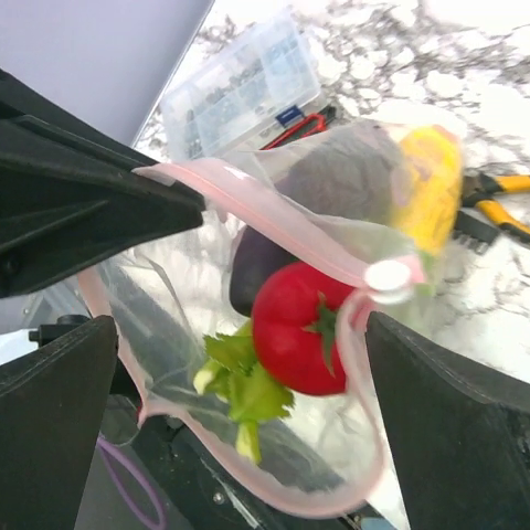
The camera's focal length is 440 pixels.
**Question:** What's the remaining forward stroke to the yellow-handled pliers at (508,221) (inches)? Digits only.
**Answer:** 6.7

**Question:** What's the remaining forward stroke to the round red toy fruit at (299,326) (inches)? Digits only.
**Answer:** 1.8

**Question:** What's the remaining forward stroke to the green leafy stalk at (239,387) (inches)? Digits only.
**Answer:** 1.1

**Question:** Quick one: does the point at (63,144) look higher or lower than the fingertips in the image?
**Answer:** higher

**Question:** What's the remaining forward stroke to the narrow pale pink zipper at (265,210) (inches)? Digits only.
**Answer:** 1.5

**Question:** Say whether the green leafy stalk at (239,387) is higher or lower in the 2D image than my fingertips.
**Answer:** lower

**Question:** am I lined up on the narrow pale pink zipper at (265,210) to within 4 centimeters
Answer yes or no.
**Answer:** yes

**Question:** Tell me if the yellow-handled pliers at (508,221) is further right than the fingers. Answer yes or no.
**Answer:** yes

